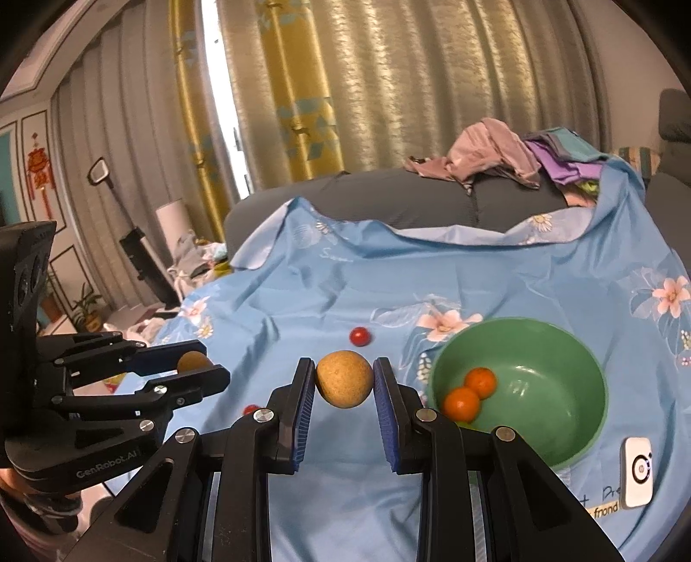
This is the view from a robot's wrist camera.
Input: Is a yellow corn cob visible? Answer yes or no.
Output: no
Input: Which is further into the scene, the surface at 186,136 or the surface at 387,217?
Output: the surface at 186,136
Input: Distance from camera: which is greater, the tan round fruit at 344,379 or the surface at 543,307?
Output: the surface at 543,307
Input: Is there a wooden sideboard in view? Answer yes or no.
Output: no
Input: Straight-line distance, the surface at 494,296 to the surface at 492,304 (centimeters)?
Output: 2.8cm
